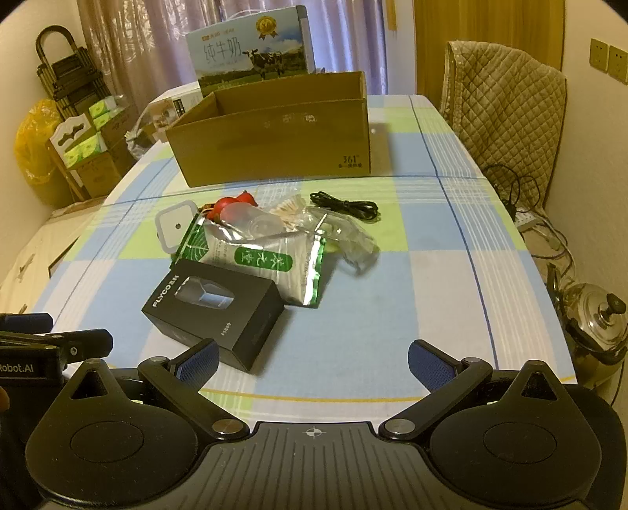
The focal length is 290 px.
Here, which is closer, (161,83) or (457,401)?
(457,401)

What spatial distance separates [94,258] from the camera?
42.3cm

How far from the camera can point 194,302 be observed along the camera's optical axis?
0.865 ft

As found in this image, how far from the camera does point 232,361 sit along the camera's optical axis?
9.60 inches

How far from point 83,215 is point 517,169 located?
72.33 inches

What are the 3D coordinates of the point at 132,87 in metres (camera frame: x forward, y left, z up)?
(1.406, 1.213, 1.236)

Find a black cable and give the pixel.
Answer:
(345, 206)

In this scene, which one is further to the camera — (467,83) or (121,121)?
(121,121)

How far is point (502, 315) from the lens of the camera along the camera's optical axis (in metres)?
0.255

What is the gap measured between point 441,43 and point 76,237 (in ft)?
5.091

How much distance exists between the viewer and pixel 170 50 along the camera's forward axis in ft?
4.072

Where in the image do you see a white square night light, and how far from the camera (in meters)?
(173, 228), 0.367 meters

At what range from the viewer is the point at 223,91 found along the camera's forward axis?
540 mm

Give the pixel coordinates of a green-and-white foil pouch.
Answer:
(259, 255)

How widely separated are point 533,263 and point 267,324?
0.321 meters

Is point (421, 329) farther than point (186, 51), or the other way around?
point (186, 51)

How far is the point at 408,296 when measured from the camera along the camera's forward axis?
0.955 feet

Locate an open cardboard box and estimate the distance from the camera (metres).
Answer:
(275, 137), 0.414 metres

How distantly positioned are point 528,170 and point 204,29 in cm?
99.9

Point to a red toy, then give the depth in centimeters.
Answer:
(236,204), 37.0 centimeters

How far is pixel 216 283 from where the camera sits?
0.277 meters

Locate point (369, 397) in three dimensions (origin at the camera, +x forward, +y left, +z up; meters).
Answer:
(0.229, -0.047, -0.106)

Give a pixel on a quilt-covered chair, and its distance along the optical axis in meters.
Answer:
[502, 102], 0.600 meters
